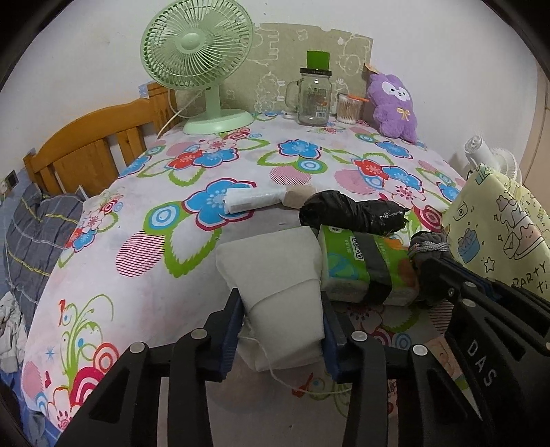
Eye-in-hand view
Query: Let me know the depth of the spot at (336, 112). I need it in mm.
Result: It's 499 mm away.
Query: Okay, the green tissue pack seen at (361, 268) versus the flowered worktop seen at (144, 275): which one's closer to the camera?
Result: Going with the green tissue pack.
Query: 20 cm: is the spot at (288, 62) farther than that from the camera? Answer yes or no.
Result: yes
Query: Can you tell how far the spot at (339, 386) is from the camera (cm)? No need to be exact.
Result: It's 10 cm away.
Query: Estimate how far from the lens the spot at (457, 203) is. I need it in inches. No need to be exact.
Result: Its depth is about 6 in.
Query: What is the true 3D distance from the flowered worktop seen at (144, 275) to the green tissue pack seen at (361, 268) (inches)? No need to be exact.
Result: They're about 7 in apart.
